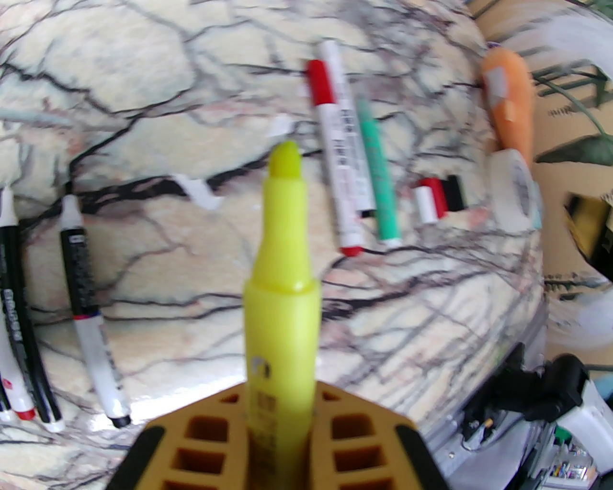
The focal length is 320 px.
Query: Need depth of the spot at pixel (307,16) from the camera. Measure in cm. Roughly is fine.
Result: 23 cm
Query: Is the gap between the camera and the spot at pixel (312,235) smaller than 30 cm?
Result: yes
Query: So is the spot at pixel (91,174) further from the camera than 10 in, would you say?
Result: no
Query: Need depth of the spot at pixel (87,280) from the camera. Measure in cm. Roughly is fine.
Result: 13 cm
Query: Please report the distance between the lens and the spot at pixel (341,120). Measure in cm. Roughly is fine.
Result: 21 cm
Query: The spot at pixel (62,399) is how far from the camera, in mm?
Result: 126 mm
